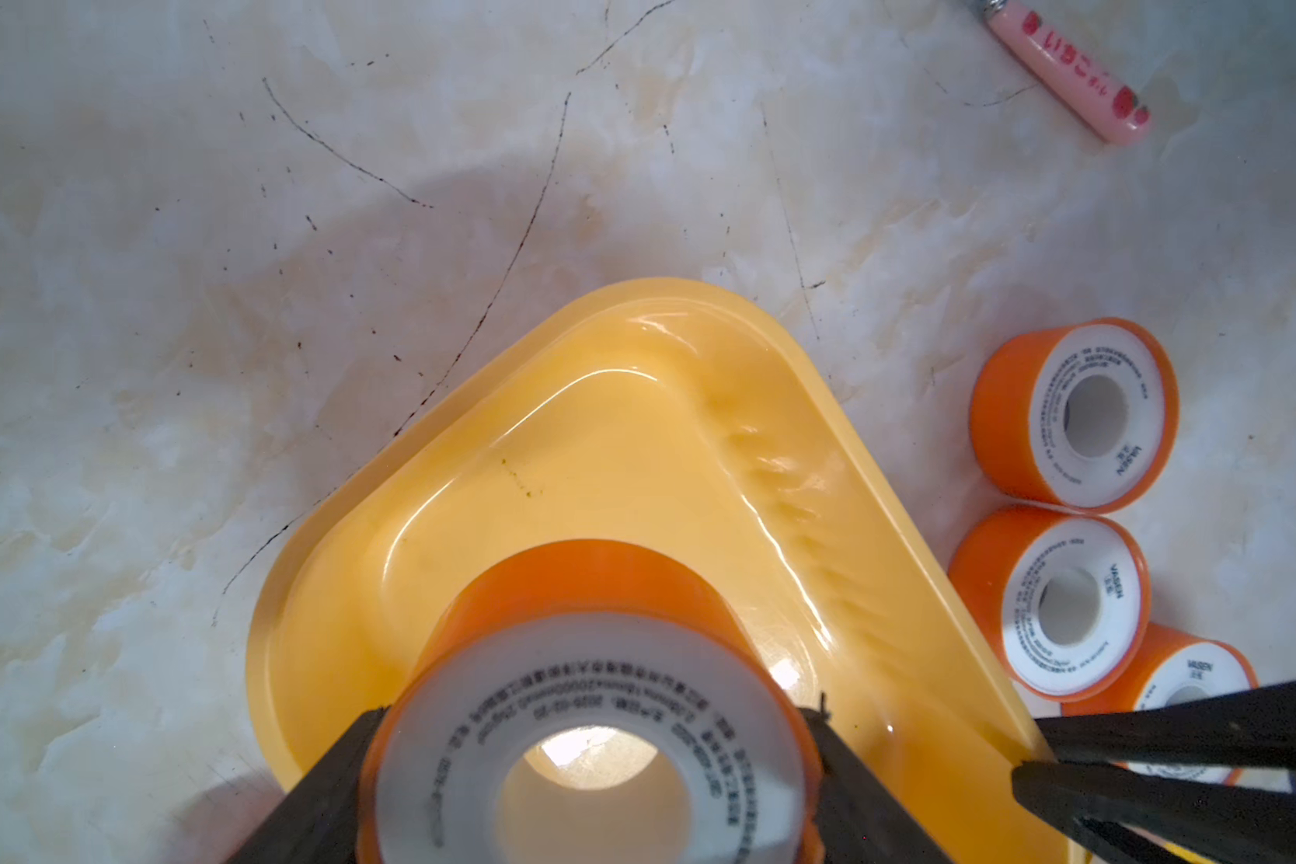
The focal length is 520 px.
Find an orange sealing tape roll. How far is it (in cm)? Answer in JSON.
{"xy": [588, 646], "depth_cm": 6.7}
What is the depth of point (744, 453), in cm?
18.7
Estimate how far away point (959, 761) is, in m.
0.184
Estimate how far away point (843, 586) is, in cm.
18.6
